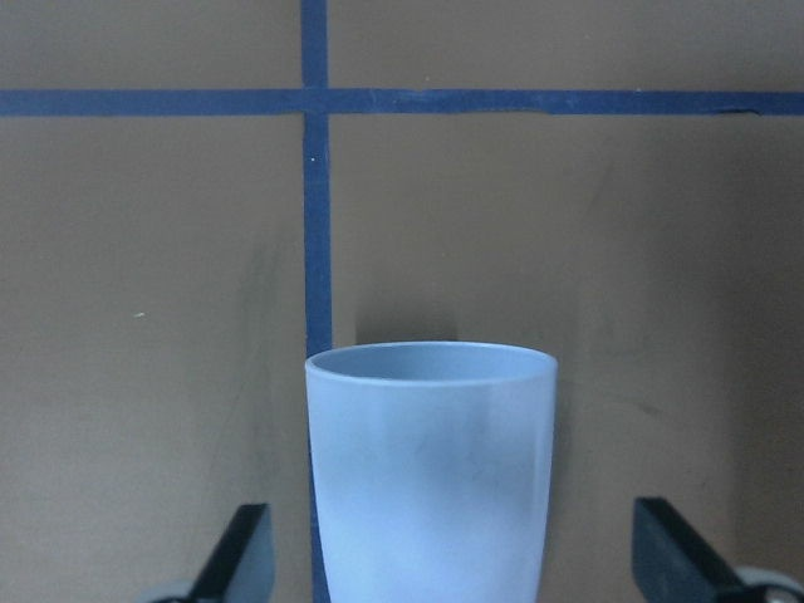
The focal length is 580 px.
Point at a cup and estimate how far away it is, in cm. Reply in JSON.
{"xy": [431, 432], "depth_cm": 14.9}
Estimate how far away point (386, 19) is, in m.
0.227
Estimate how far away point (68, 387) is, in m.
0.214
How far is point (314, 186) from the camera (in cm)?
22.3
